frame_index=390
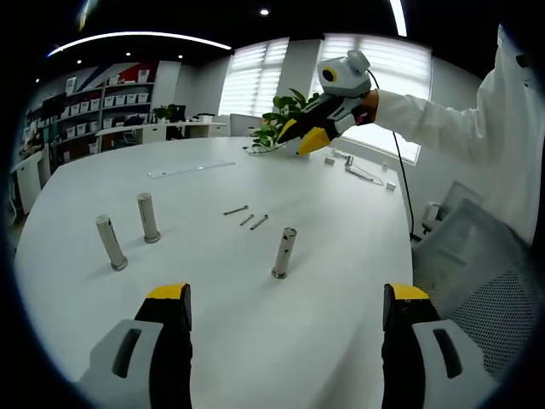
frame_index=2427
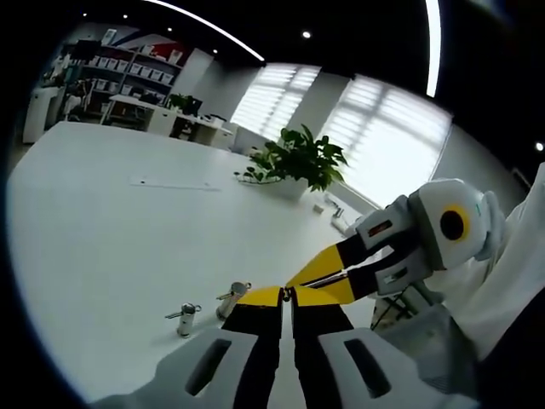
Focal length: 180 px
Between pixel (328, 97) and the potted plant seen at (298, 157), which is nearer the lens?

The potted plant seen at (298, 157).

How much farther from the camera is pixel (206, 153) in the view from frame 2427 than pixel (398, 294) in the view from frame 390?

0.79 m.

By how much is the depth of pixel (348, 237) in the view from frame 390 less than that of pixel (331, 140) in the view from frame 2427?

2.16 m.

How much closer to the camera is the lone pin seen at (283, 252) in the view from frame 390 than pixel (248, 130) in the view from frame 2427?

1.43 m.

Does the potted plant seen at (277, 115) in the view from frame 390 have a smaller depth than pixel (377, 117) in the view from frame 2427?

Yes.

